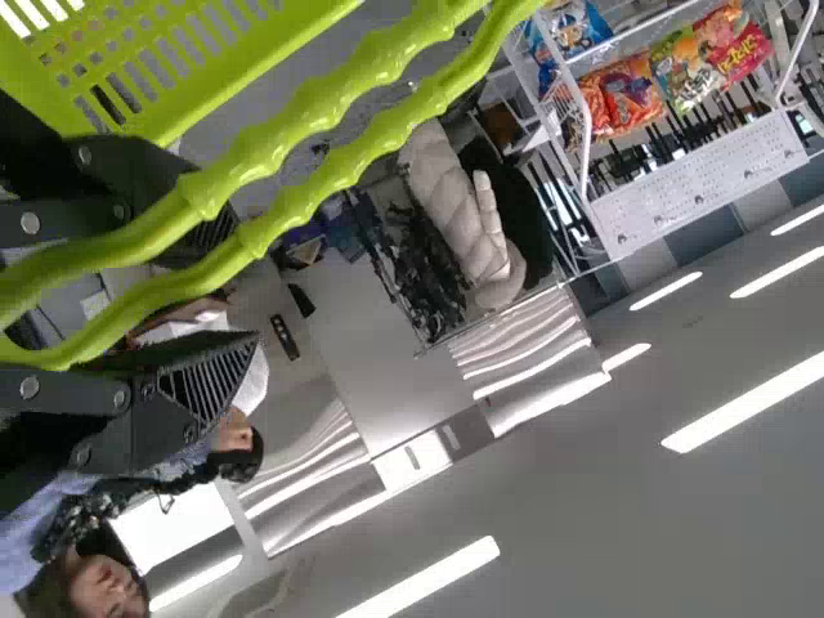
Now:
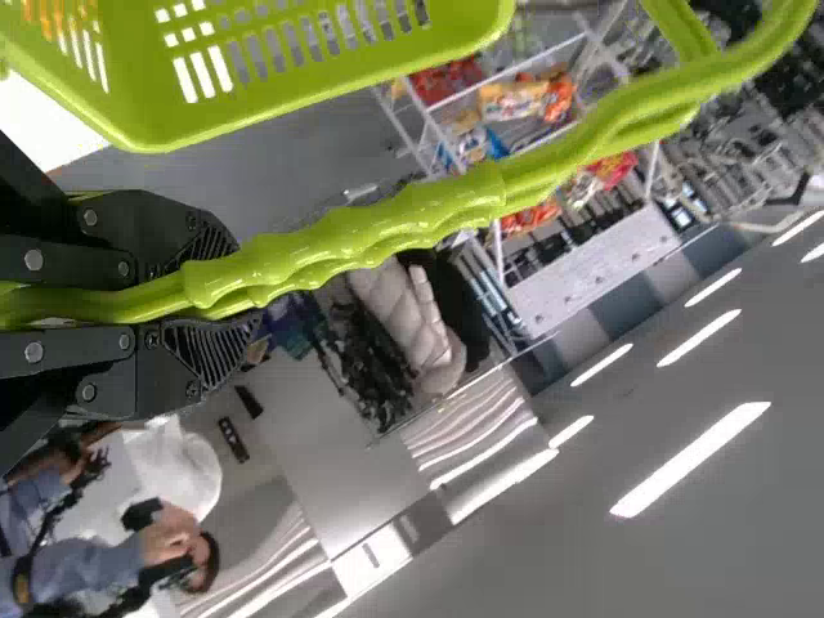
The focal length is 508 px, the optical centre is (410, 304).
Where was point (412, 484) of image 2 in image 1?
[457, 395]
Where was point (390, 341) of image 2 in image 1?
[447, 250]
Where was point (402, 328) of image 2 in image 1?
[460, 238]
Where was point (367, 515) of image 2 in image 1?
[411, 420]
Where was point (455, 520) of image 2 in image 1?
[496, 433]
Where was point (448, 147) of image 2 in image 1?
[539, 24]
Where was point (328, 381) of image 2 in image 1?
[381, 287]
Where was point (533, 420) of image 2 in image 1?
[586, 341]
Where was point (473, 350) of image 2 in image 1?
[534, 266]
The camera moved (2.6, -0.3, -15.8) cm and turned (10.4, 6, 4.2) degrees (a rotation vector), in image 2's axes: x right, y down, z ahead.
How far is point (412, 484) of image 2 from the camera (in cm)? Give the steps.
Same point in image 1: (457, 395)
Lens distortion: small
Corrected for the turn = (457, 395) rotated by (-10.4, -6, -4.2) degrees = (415, 492)
Shift in y = 492 - 484 = 8 px, too small to triangulate
Depth by eye ≈ 489.3 cm
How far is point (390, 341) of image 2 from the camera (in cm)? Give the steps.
Same point in image 1: (447, 250)
Lens distortion: small
Corrected for the turn = (447, 250) rotated by (-10.4, -6, -4.2) degrees = (393, 342)
Shift in x = 393 - 390 = 3 px, too small to triangulate
Depth by eye ≈ 365.1 cm
